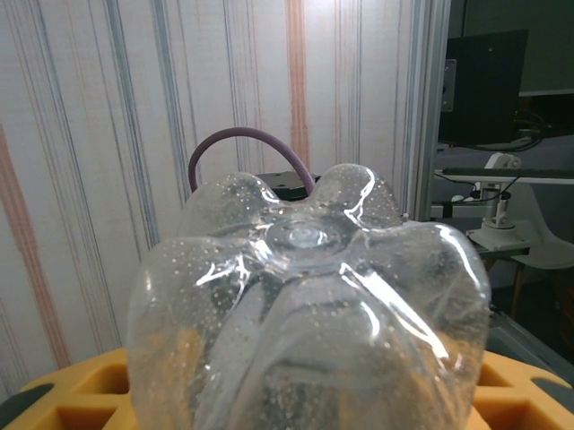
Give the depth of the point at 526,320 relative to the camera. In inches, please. The camera is 83.2 in from the point at 526,320.
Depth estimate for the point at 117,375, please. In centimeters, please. Depth: 7.2 cm.
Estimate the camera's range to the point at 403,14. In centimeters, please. Maybe 63.2 cm.
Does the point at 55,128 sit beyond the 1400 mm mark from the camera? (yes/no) no
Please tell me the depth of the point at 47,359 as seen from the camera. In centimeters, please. About 71.7 cm from the camera.
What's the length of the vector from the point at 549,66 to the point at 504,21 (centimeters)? It comes to 43.6 cm.
